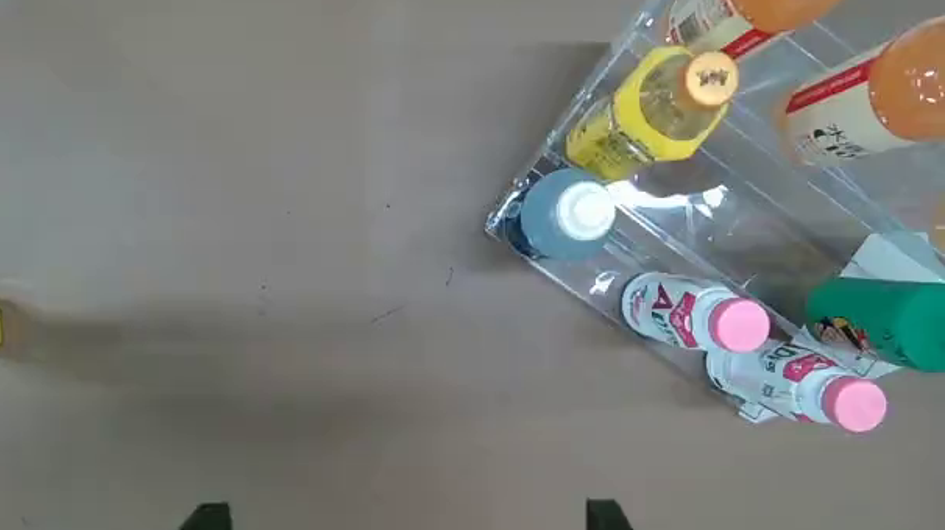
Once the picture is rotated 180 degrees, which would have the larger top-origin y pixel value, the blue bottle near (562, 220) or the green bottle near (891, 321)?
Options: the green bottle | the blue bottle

the blue bottle

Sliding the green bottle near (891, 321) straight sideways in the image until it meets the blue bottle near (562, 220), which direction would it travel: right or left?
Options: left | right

left

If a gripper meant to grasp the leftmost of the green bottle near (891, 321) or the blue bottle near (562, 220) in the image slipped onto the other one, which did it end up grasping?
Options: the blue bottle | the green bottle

the green bottle

